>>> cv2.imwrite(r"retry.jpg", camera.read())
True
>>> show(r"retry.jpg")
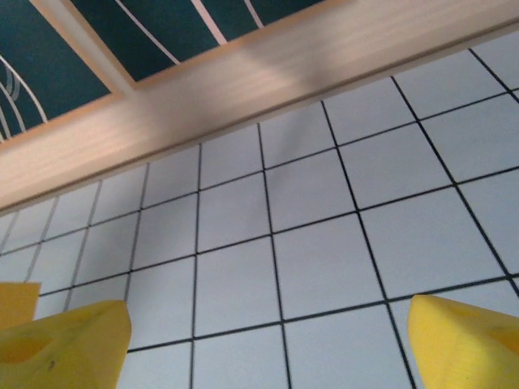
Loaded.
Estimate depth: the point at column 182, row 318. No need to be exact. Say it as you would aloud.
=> Thirty-five centimetres.
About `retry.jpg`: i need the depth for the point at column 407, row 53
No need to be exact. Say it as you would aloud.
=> Forty-six centimetres.
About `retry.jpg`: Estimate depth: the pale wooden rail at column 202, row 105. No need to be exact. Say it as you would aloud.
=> Fifty centimetres.
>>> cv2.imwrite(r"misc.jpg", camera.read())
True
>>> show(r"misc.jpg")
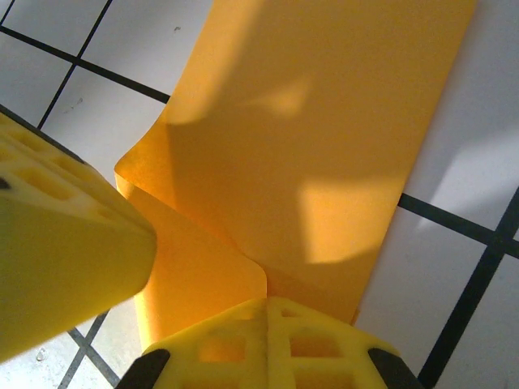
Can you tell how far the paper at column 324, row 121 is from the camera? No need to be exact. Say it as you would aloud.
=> Ten centimetres.
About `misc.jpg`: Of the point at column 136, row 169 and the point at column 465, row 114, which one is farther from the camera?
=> The point at column 136, row 169.
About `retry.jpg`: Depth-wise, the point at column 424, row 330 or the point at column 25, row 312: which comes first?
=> The point at column 424, row 330.
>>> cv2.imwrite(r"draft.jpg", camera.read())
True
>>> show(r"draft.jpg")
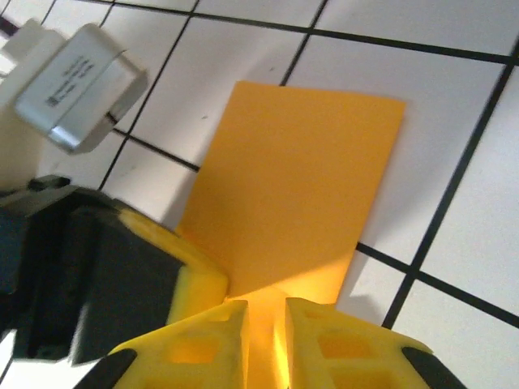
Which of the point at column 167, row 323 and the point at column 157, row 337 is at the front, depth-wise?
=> The point at column 157, row 337.
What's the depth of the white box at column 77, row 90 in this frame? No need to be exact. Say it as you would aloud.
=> Eleven centimetres.
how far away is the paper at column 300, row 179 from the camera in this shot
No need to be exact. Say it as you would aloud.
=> Sixteen centimetres.
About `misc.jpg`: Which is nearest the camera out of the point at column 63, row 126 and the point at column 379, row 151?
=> The point at column 379, row 151.
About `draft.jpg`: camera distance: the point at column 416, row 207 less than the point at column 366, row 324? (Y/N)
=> N.
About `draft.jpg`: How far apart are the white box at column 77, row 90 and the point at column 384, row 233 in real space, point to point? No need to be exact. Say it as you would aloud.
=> Thirteen centimetres.
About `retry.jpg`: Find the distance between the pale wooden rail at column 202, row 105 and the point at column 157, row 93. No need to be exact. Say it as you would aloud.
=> Seven centimetres.
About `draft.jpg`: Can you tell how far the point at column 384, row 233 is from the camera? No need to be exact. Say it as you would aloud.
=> Fourteen centimetres.
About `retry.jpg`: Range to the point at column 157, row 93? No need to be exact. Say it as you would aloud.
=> Forty-eight centimetres.
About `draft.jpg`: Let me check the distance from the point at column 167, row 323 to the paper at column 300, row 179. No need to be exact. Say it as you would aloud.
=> Nine centimetres.
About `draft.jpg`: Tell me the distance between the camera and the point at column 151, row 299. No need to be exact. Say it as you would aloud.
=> Thirteen centimetres.
